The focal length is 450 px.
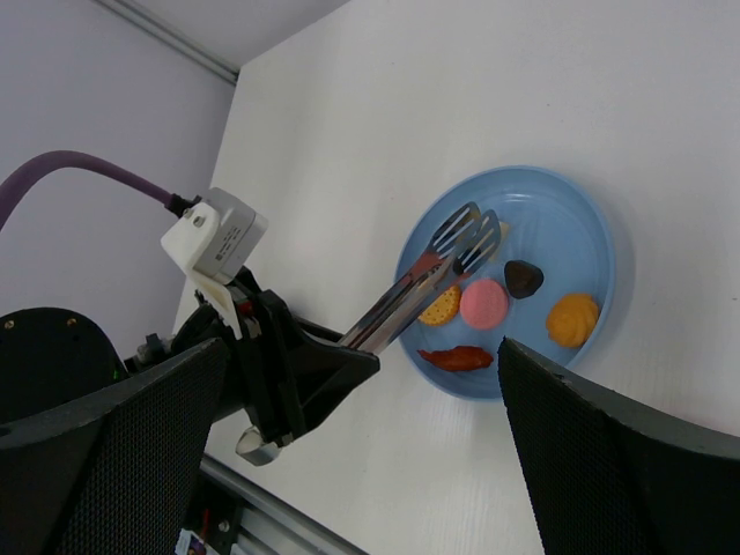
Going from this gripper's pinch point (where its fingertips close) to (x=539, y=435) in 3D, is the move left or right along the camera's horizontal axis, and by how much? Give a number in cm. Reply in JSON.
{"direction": "right", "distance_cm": 4.4}

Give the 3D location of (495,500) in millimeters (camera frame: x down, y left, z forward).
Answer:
(170, -98, 350)

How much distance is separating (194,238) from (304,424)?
0.454 feet

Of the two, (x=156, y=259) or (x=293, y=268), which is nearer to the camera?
(x=293, y=268)

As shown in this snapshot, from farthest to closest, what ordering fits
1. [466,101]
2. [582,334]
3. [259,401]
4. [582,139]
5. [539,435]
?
[466,101] > [582,139] > [582,334] > [259,401] > [539,435]

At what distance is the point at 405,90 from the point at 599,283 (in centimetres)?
34.1

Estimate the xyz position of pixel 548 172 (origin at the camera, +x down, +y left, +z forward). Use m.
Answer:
(-0.086, -0.141, 0.356)

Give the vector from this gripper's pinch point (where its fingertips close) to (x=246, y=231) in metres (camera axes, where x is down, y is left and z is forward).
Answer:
(-0.046, 0.061, 0.088)

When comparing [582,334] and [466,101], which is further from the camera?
[466,101]

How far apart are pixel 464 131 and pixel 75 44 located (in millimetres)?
720

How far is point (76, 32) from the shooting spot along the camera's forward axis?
0.768 meters

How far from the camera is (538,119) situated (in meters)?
0.407

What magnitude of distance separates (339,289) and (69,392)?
373 millimetres

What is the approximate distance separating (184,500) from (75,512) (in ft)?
0.146

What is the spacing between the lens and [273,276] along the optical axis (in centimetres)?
64.2

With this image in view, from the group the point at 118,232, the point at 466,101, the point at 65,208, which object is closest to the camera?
the point at 466,101

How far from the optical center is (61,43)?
75.3cm

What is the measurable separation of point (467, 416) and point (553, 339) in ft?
0.333

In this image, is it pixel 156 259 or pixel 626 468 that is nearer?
pixel 626 468

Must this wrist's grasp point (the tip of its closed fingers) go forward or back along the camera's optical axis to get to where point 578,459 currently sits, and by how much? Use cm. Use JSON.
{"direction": "back", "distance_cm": 6.3}

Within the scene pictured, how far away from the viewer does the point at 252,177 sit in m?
0.759

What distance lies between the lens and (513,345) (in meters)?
0.132

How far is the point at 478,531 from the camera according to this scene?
35.4 centimetres

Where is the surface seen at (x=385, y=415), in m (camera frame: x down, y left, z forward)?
(0.132, -0.015, 0.445)

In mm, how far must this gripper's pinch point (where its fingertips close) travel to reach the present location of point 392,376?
312

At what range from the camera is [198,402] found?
0.129 m

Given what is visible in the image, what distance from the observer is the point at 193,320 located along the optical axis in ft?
0.915
